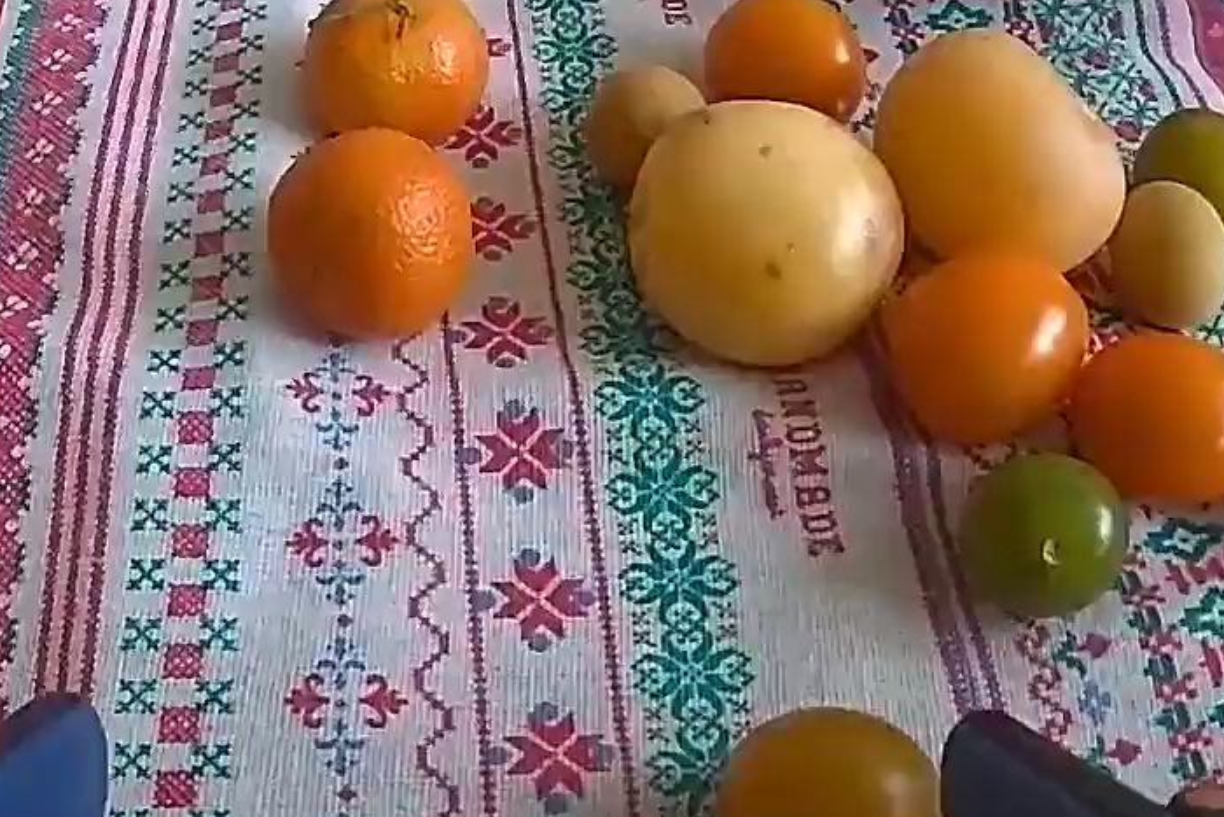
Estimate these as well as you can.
Prompt: To lose sight of the olive-amber round tomato @ column 829, row 800 as quickly as possible by panning, which way should the camera go, left or right?
Response: left

Prompt: Compared with the olive-amber round tomato @ column 829, row 800, does the yellow fruit @ column 761, row 216 have more room between it and the photo's top edge?
Response: no

Prompt: To tow the olive-amber round tomato @ column 829, row 800 closer to the centre of the photo, which side of it should the rope be tied to, left or right?
Response: left

